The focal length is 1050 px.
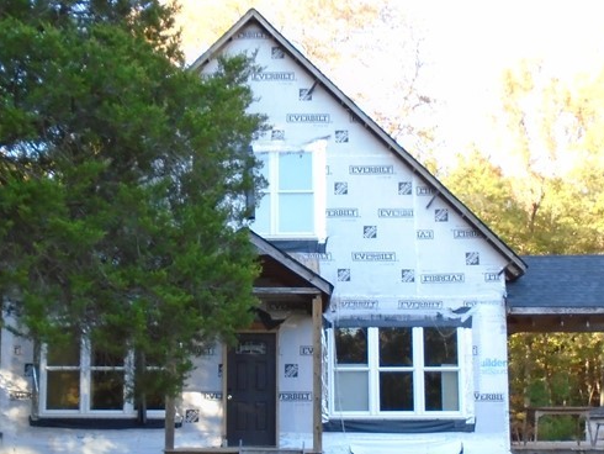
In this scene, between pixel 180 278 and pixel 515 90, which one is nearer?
pixel 180 278

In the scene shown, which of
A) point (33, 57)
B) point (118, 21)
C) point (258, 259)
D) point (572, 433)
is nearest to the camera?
point (33, 57)

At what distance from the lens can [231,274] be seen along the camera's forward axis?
11.9 meters

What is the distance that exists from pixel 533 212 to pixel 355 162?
54.4 feet

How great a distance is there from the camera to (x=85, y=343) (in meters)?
14.7

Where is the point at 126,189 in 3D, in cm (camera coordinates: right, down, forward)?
(-183, -39, 1095)

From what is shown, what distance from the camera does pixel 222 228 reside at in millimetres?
12221

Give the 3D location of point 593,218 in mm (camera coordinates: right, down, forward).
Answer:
(9251, -232, 33971)

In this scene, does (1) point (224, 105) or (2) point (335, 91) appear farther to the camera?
(2) point (335, 91)

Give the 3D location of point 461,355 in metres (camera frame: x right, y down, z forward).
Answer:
(2.84, 2.30, 18.77)

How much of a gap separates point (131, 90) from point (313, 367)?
7.10 m

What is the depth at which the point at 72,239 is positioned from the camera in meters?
10.4

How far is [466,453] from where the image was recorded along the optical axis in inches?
730

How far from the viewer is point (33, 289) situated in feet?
34.8

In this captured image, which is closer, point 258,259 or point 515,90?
point 258,259

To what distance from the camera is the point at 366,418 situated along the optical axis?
1861 centimetres

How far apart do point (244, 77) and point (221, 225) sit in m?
3.93

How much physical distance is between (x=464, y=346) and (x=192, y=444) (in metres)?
5.12

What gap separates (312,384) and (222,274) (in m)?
6.49

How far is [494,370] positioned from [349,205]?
13.0 ft

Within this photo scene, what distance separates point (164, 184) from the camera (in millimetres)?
11826

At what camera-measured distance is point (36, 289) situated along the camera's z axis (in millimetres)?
10644

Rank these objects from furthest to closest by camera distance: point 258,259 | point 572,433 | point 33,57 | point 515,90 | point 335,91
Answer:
1. point 515,90
2. point 572,433
3. point 335,91
4. point 258,259
5. point 33,57
